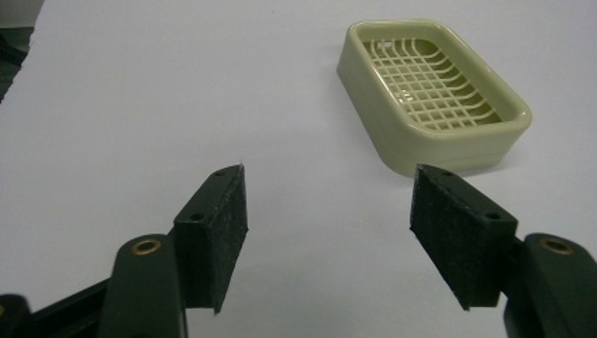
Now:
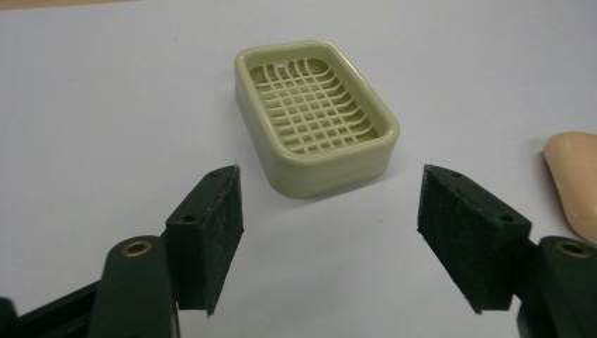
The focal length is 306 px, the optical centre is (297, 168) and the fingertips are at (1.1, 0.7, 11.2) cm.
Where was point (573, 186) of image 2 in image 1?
out of view
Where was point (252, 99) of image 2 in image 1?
[371, 70]
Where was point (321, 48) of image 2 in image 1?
[432, 28]
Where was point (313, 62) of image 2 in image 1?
[420, 43]
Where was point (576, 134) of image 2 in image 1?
out of view
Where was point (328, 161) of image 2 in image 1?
[453, 139]
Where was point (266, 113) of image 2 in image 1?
[387, 85]
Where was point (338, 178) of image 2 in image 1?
[458, 160]
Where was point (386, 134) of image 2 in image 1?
[513, 119]
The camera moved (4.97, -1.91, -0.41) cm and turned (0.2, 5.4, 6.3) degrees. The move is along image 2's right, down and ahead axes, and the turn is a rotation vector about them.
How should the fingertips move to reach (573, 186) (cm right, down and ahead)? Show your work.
Same point in image 1: out of view, so can't triangulate
Depth by eye ~ 18.8 cm
Right of the camera ~ 17.2 cm
Down from the camera ~ 1.1 cm
Offset = (right, down, depth) - fingertips = (17.2, 1.1, 18.8) - (1.1, 0.7, 11.2) = (16.1, 0.4, 7.6) cm
Between the fingers? no
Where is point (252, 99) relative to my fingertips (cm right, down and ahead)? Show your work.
Same point in image 1: (371, 70)
Lens distortion: small
Without the rotation = (371, 70) rotated by (-0.2, -5.4, -6.3) degrees = (330, 67)
Disparity in x = 330 - 252 = 78 px
Pixels from centre = 330 - 297 = 33 px
Depth = (focal length * move right - pixels from centre * move ahead) / disparity = (306 * 4.97 - 33 * (-0.41)) / 78 = (1520.82 - (-13.53)) / 78 = 1534.35 / 78 = 19.7 cm
Right of the camera = (x - centre x) * depth / focal length = (252 - 297) * 19.7 / 306 = -2.9 cm
Down from the camera = (y - centre y) * depth / focal length = (99 - 168) * 19.7 / 306 = -4.4 cm
Offset = (right, down, depth) - fingertips = (-2.9, -4.4, 19.7) - (1.1, 0.7, 11.2) = (-4.0, -5.1, 8.5) cm
Between the fingers? no
